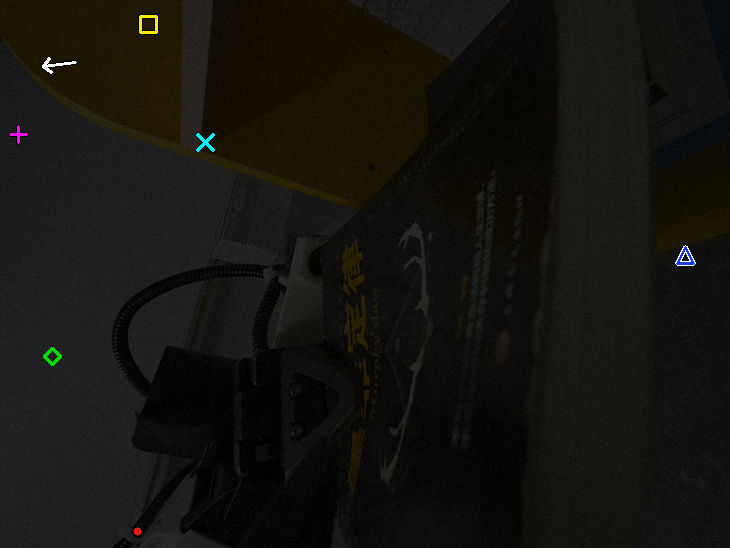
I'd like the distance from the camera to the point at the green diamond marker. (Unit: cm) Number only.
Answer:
76.0
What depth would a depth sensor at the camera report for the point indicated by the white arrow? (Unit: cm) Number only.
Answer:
26.6
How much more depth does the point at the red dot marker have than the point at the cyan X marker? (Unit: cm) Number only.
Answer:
6.2
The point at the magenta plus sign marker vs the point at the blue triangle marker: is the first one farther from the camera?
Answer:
yes
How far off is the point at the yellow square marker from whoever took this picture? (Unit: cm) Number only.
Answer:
29.3
